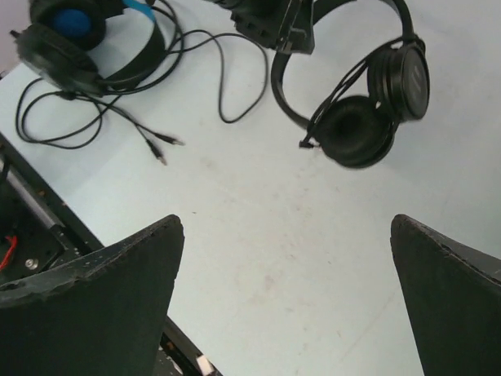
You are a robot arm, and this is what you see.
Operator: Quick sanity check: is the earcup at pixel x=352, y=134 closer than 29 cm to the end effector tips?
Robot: yep
